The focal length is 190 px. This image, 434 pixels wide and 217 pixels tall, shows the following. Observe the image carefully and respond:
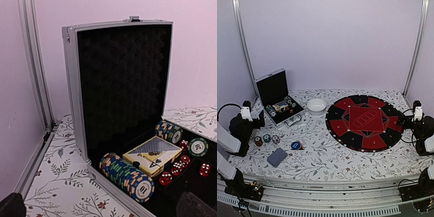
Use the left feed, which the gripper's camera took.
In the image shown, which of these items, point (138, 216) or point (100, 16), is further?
point (100, 16)

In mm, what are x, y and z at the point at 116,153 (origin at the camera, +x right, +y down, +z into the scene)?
(14, 76, 314)

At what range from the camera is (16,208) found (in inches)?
3.22

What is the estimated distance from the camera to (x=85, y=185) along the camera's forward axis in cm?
29.3

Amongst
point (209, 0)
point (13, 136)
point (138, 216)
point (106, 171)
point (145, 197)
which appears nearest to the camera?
point (138, 216)

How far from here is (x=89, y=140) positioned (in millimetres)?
286

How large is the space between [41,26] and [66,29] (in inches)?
11.27

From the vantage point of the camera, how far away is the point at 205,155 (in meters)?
0.308

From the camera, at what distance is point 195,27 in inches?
16.63

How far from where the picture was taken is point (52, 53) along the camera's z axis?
46.2 cm

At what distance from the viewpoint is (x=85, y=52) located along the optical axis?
8.51 inches

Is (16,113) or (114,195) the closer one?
(114,195)

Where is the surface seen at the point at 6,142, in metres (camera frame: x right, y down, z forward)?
(-0.203, 0.069, 0.333)

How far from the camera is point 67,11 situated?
1.370ft

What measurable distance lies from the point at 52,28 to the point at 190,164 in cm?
43.6

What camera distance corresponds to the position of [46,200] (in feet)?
0.869

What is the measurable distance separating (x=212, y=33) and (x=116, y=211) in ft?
1.558

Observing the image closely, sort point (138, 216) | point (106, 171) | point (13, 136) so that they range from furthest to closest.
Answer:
point (13, 136) > point (106, 171) > point (138, 216)

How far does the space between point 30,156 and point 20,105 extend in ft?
0.417

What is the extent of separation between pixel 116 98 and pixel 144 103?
0.081 metres

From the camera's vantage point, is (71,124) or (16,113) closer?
(16,113)

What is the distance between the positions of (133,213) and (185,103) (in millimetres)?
369

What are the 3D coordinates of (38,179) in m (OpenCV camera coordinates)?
(-0.126, 0.129, 0.308)
